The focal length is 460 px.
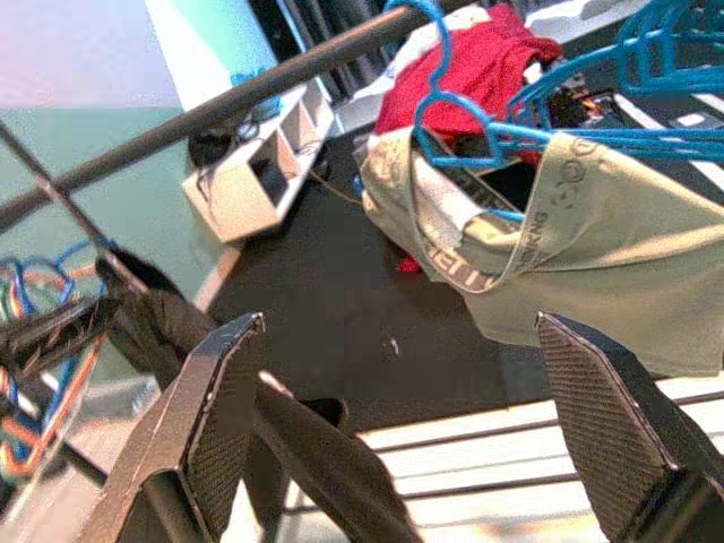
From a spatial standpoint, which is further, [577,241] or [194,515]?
[577,241]

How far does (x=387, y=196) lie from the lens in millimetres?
372

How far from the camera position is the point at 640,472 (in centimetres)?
7.1

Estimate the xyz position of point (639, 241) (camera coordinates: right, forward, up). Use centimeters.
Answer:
(13.6, 22.3, 1.3)

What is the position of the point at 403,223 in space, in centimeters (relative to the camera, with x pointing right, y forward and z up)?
(3.7, 37.1, 3.6)

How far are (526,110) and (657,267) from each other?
178mm

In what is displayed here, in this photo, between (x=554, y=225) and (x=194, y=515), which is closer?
(x=194, y=515)

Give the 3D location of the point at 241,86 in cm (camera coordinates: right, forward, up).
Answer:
(-7.6, 30.9, 12.1)

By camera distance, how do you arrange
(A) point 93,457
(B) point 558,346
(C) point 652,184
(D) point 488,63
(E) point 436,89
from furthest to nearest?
(D) point 488,63, (A) point 93,457, (E) point 436,89, (C) point 652,184, (B) point 558,346

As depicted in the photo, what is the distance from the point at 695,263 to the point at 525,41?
1.288 meters

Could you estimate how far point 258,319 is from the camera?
0.351ft

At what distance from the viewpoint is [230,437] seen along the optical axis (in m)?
0.082

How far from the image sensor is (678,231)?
0.703ft

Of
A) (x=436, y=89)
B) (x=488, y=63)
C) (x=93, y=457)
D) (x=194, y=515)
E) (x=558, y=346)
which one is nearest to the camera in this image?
(x=194, y=515)

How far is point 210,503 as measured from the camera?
7.3cm

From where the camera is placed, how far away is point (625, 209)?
0.710 ft

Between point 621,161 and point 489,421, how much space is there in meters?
0.890

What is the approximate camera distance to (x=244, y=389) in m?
0.093

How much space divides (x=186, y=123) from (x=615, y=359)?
31.6 cm

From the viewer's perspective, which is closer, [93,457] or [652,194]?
[652,194]

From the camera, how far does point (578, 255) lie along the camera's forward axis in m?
0.241

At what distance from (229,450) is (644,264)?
0.229 metres
